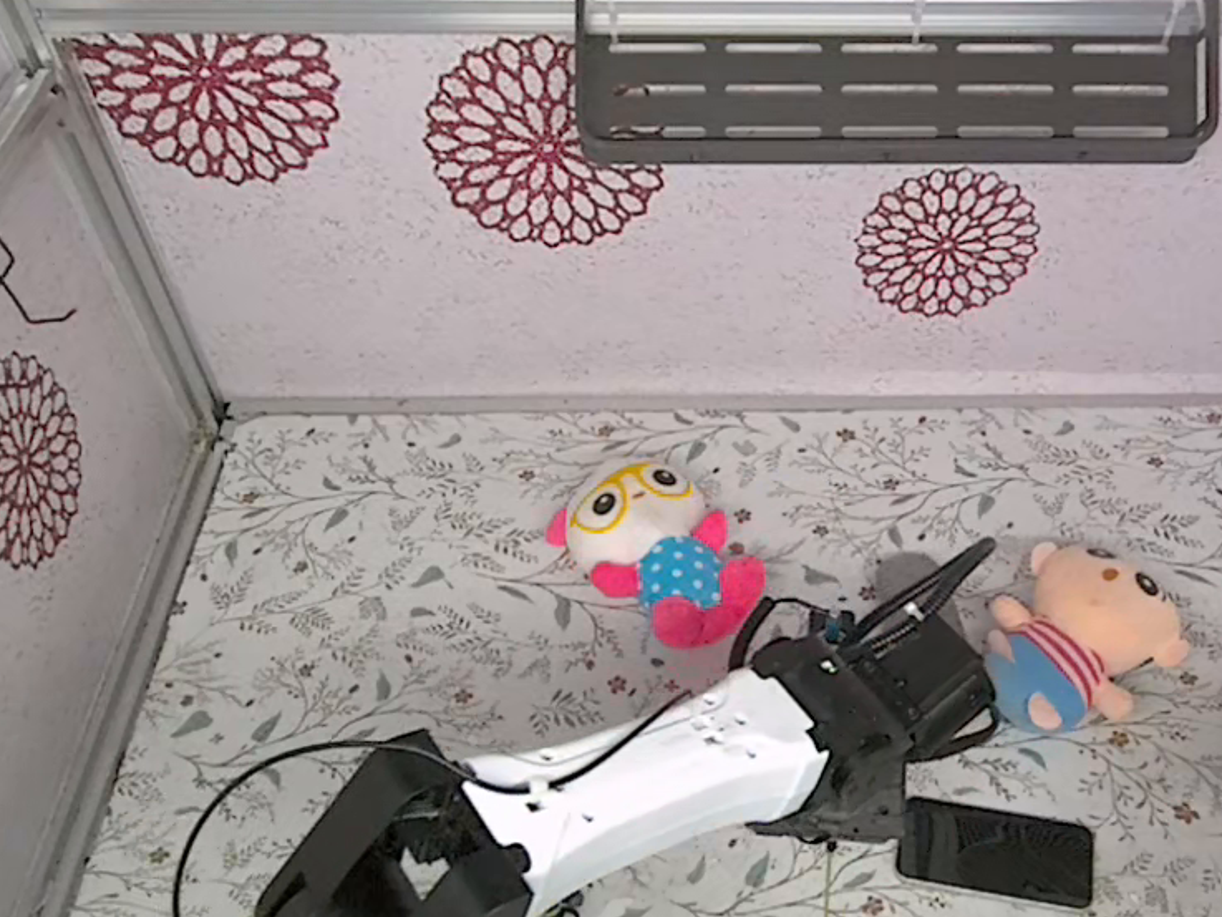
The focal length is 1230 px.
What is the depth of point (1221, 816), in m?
0.958
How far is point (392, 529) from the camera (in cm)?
113.8
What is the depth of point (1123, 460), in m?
1.197
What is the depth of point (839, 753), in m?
0.602
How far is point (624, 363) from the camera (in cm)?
125.0
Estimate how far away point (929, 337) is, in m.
1.236
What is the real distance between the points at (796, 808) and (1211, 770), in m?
0.512
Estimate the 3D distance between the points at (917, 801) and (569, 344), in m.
0.566
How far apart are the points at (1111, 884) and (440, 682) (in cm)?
55.8
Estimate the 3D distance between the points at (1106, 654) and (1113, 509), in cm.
22.8
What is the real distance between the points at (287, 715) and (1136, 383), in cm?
88.0
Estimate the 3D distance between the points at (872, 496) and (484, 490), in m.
0.369
